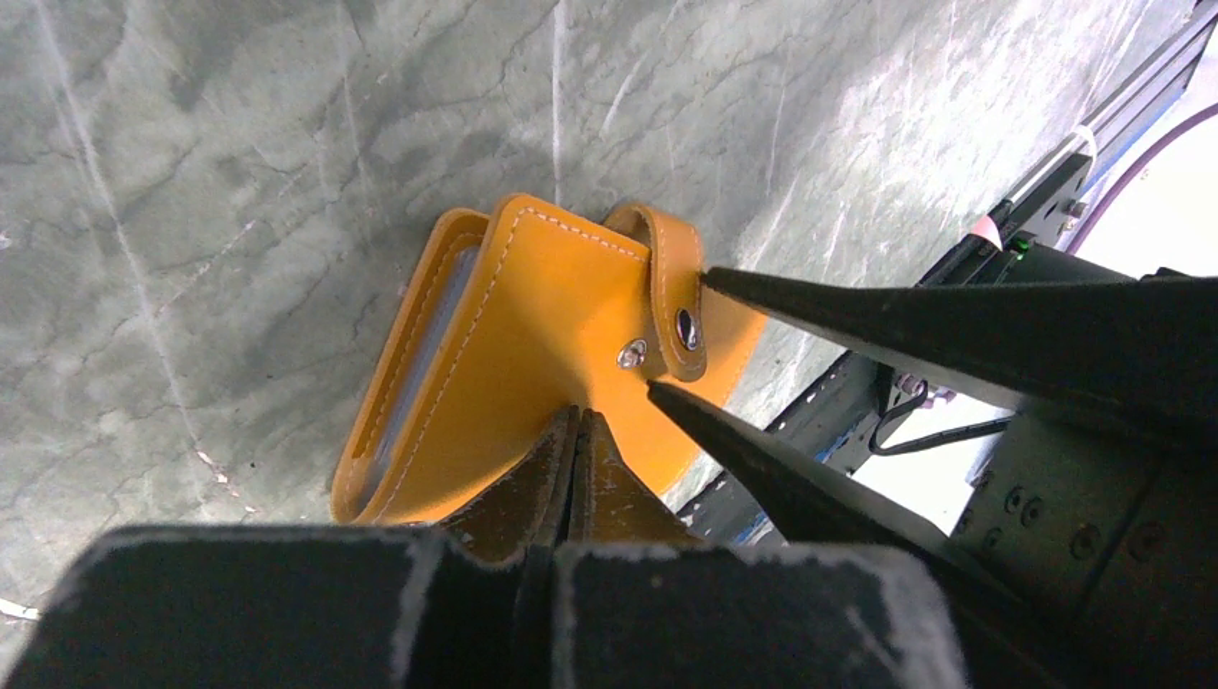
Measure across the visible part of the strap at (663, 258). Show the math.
True size: about 3.8 cm
Edges: (639, 204), (705, 352)
Apparent size = sqrt((705 - 639)^2 + (352 - 204)^2) = 162 px
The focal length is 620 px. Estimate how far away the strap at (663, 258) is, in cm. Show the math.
Depth = focal length * true size / apparent size = 620 * 3.8 / 162 = 14.5 cm
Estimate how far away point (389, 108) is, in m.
0.104
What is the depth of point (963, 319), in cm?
10.2
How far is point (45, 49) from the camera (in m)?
0.075
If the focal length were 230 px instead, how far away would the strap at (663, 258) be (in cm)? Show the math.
Depth = focal length * true size / apparent size = 230 * 3.8 / 162 = 5.4 cm
